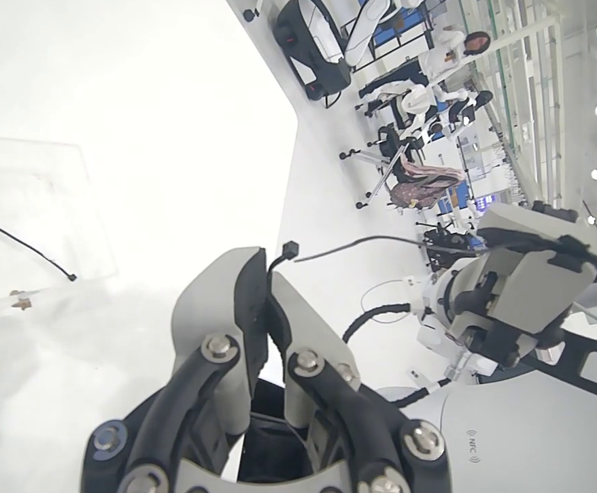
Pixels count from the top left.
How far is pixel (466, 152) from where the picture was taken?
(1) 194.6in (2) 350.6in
(1) 194.6in
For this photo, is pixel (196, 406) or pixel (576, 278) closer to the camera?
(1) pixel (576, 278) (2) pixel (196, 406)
(2) pixel (196, 406)
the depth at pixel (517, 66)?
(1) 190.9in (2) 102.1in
(1) 190.9in
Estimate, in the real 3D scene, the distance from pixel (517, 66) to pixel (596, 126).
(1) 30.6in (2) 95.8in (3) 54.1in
(3) 54.1in
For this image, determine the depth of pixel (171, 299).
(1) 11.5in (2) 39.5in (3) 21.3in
(1) 11.5in
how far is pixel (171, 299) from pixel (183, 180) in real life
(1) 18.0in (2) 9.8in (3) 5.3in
(3) 5.3in
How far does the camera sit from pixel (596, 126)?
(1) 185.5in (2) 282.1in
(1) 185.5in
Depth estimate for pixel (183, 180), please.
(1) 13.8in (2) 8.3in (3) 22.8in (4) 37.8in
(1) 13.8in
